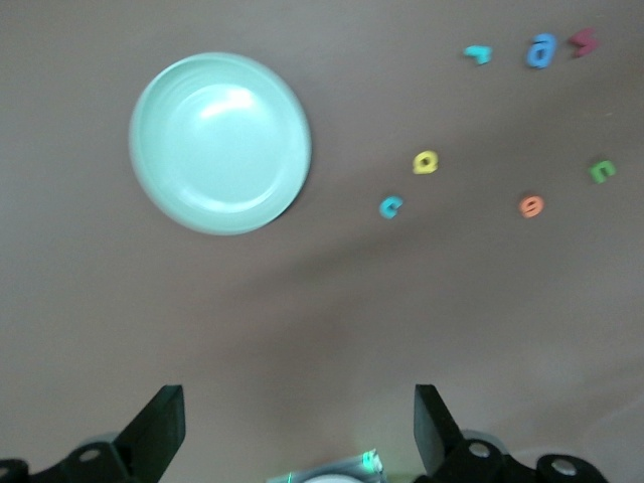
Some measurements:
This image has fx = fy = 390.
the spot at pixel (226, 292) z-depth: 0.521 m
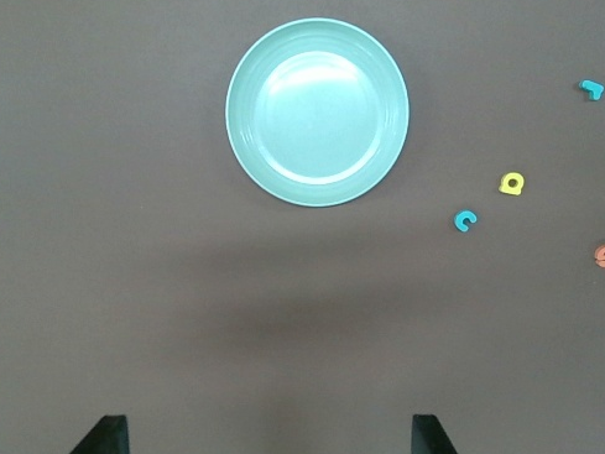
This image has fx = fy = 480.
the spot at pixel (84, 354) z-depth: 0.605 m
